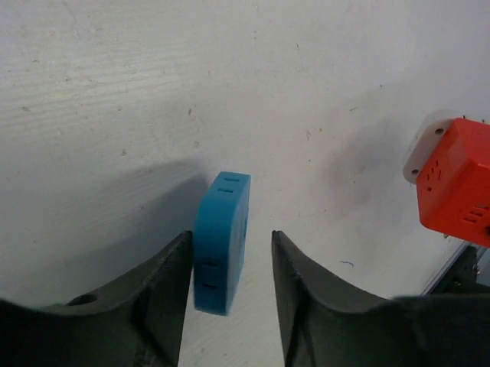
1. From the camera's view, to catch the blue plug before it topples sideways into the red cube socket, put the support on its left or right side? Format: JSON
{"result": "right"}
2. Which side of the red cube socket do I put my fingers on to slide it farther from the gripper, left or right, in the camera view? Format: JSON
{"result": "left"}
